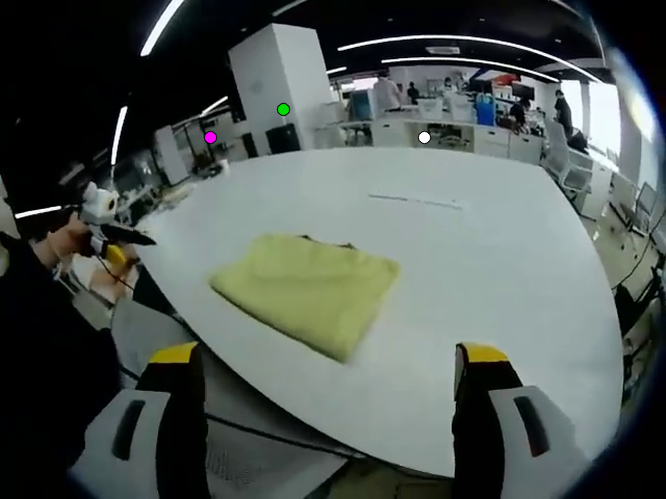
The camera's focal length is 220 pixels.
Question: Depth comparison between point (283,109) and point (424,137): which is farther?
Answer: point (424,137)

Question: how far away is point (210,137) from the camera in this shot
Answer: 16.1 ft

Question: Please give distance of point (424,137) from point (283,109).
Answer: 10.0 ft

